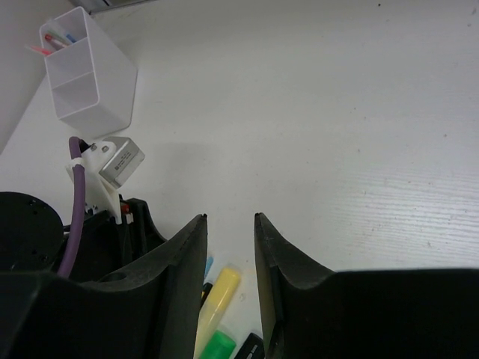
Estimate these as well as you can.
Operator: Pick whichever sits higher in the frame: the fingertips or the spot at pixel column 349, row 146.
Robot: In the frame, the spot at pixel column 349, row 146 appears higher than the fingertips.
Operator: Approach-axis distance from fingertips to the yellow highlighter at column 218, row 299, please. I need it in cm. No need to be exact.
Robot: Approximately 3 cm.
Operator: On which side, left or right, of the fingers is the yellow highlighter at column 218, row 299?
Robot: Should be left.
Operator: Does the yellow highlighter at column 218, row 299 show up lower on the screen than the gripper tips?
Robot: Yes.
